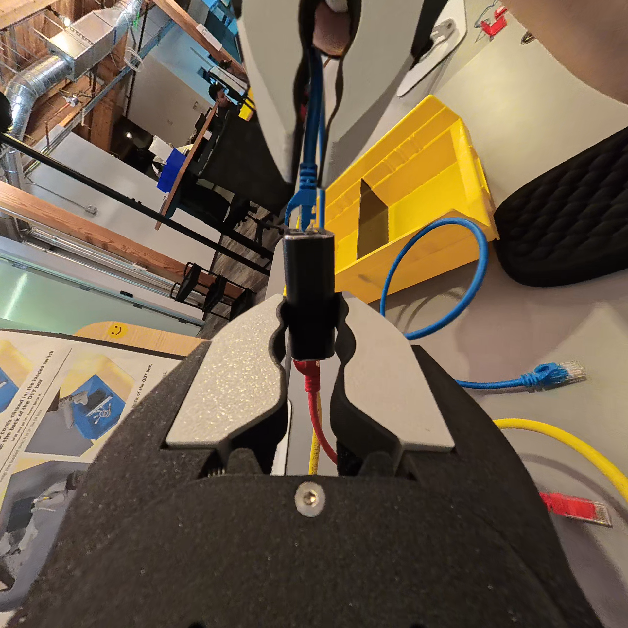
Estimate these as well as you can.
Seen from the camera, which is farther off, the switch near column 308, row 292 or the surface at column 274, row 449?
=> the surface at column 274, row 449
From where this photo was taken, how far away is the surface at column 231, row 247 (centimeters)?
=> 473 centimeters
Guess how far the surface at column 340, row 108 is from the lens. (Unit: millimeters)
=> 103 millimeters
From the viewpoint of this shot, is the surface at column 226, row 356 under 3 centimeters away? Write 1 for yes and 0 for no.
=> 0
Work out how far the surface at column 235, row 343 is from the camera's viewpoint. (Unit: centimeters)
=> 9 centimeters
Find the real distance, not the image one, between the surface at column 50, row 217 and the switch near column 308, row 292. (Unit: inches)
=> 129 inches
